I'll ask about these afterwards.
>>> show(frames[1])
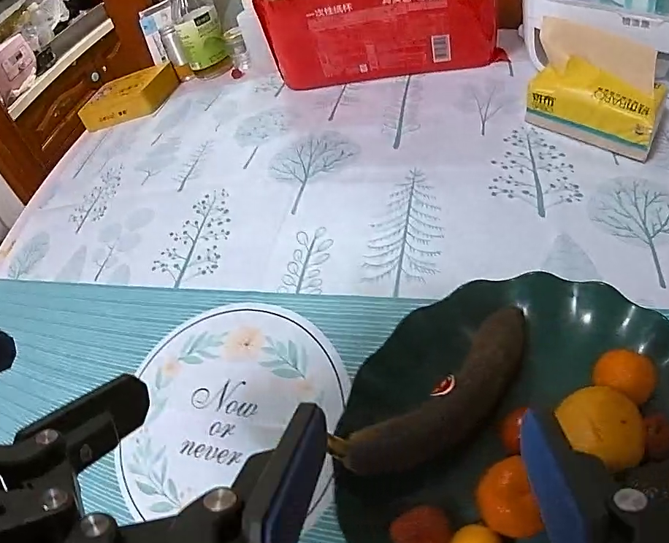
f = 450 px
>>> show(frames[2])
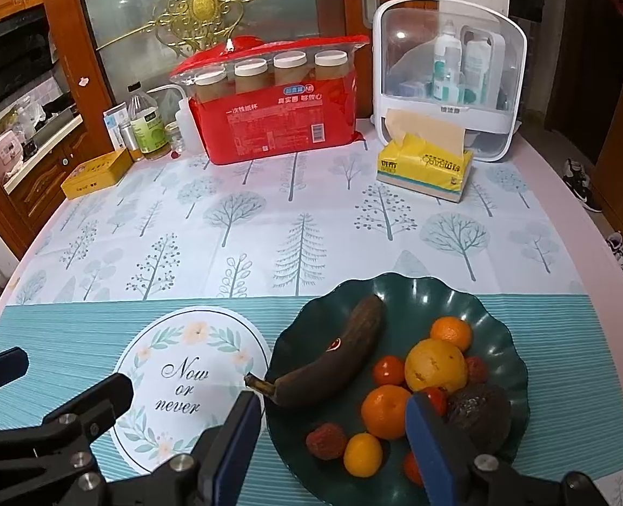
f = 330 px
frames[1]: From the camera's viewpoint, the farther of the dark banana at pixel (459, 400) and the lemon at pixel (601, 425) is the dark banana.
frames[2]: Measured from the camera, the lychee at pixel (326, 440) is 22.3 cm away.
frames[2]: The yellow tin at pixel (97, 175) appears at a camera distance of 64.7 cm.
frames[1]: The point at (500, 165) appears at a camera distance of 39.0 cm.
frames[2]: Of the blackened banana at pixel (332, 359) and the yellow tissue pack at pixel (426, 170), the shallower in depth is the blackened banana.
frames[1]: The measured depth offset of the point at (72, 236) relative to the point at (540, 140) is 11.8 cm.
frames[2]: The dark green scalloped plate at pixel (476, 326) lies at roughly 29.5 cm from the camera.
